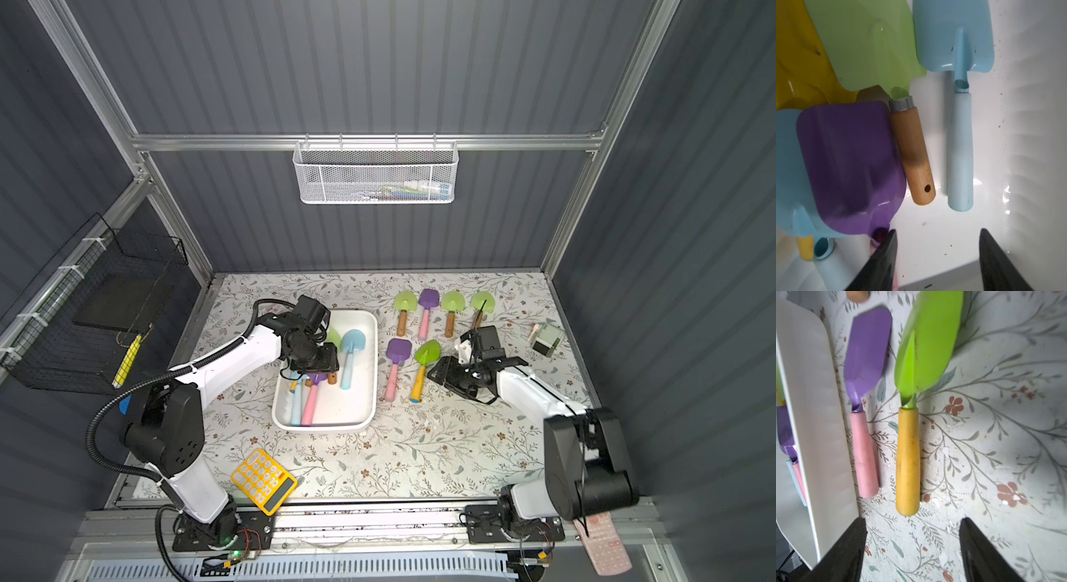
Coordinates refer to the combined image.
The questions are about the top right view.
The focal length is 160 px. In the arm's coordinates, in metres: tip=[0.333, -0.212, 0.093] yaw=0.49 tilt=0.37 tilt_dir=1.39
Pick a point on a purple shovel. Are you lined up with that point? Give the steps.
Purple shovel: at (848, 164)
Where the gripper would land: (924, 199)
Gap right in the picture ≈ -0.052 m
Gap up in the picture ≈ 0.037 m
Picture right, in the arm's axes = (cos(yaw), sin(yaw)) = (cos(0.49), sin(0.49)) = (0.882, 0.471)
Picture up, in the arm's axes = (-sin(yaw), cos(yaw)) = (-0.471, 0.882)
Move = gap right × picture right + gap up × picture up = -0.052 × (0.882, 0.471) + 0.037 × (-0.471, 0.882) = (-0.063, 0.008) m
Goal = tip + move = (0.333, -0.212) + (-0.063, 0.008) = (0.270, -0.204) m
Length of the move = √((-0.063)² + 0.008²) = 0.064 m
Lined up (within 0.02 m)? 0.064 ≥ 0.02, so no
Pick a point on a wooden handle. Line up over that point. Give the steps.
Wooden handle: at (914, 153)
Where the gripper would land: (924, 199)
Gap right in the picture ≈ -0.008 m
Gap up in the picture ≈ 0.038 m
Picture right, in the arm's axes = (cos(yaw), sin(yaw)) = (cos(0.49), sin(0.49)) = (0.882, 0.471)
Picture up, in the arm's axes = (-sin(yaw), cos(yaw)) = (-0.471, 0.882)
Move = gap right × picture right + gap up × picture up = -0.008 × (0.882, 0.471) + 0.038 × (-0.471, 0.882) = (-0.025, 0.030) m
Goal = tip + move = (0.333, -0.212) + (-0.025, 0.030) = (0.308, -0.182) m
Length of the move = √((-0.025)² + 0.030²) = 0.039 m
Already lined up (within 0.02 m)? 0.039 ≥ 0.02, so no
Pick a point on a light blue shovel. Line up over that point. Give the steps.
Light blue shovel: at (959, 126)
Where the gripper would land: (924, 199)
Gap right in the picture ≈ 0.029 m
Gap up in the picture ≈ 0.057 m
Picture right, in the arm's axes = (cos(yaw), sin(yaw)) = (cos(0.49), sin(0.49)) = (0.882, 0.471)
Picture up, in the arm's axes = (-sin(yaw), cos(yaw)) = (-0.471, 0.882)
Move = gap right × picture right + gap up × picture up = 0.029 × (0.882, 0.471) + 0.057 × (-0.471, 0.882) = (-0.001, 0.064) m
Goal = tip + move = (0.333, -0.212) + (-0.001, 0.064) = (0.332, -0.148) m
Length of the move = √((-0.001)² + 0.064²) = 0.064 m
Already lined up (within 0.02 m)? 0.064 ≥ 0.02, so no
